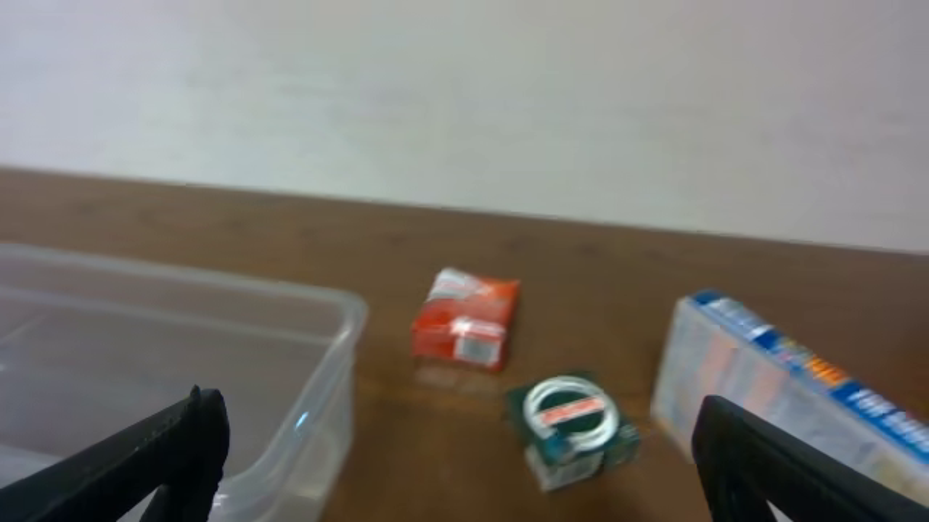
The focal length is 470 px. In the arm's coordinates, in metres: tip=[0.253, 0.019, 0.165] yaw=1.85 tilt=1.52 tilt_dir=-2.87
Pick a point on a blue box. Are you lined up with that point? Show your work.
Blue box: at (784, 383)
Spot straight below the gripper: below the image
Gap right in the image ≈ 0.159 m
Gap up in the image ≈ 0.107 m
Image right, in the arm's axes = (cos(yaw), sin(yaw)) = (cos(1.85), sin(1.85)) = (-0.276, 0.961)
Image up, in the arm's axes = (-sin(yaw), cos(yaw)) = (-0.961, -0.276)
Move = gap right * image right + gap up * image up = 0.159 * (-0.276, 0.961) + 0.107 * (-0.961, -0.276) = (-0.147, 0.123) m
Goal = tip + move = (0.253, 0.019) + (-0.147, 0.123) = (0.106, 0.142) m
Distance to move = sqrt((-0.147)^2 + 0.123^2) = 0.192 m
Lined up (within 0.02 m)? 0.192 >= 0.02, so no
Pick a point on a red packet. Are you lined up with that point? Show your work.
Red packet: at (465, 318)
Spot straight below the gripper: below the image
Gap right in the image ≈ 0.004 m
Gap up in the image ≈ 0.231 m
Image right, in the arm's axes = (cos(yaw), sin(yaw)) = (cos(1.85), sin(1.85)) = (-0.276, 0.961)
Image up, in the arm's axes = (-sin(yaw), cos(yaw)) = (-0.961, -0.276)
Move = gap right * image right + gap up * image up = 0.004 * (-0.276, 0.961) + 0.231 * (-0.961, -0.276) = (-0.223, -0.060) m
Goal = tip + move = (0.253, 0.019) + (-0.223, -0.060) = (0.030, -0.041) m
Distance to move = sqrt((-0.223)^2 + (-0.060)^2) = 0.231 m
Lined up (within 0.02 m)? 0.231 >= 0.02, so no
